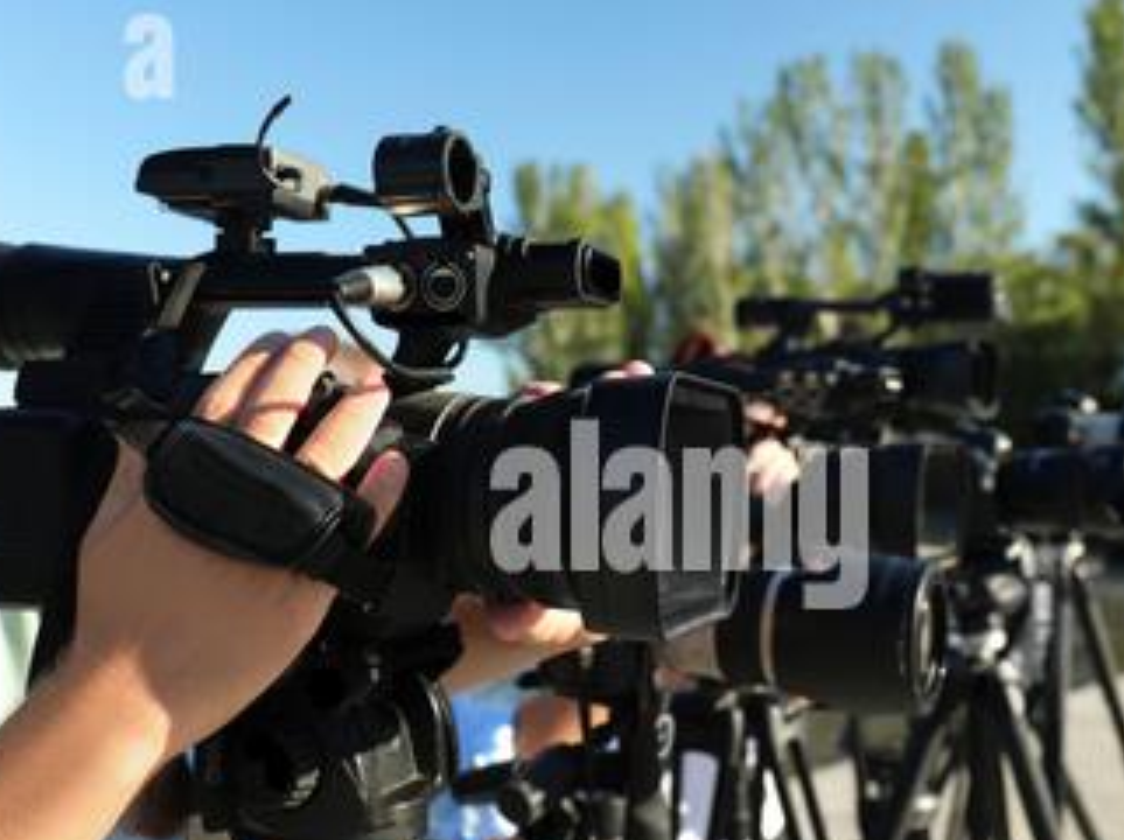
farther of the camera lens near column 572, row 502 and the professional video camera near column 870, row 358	professional video camera
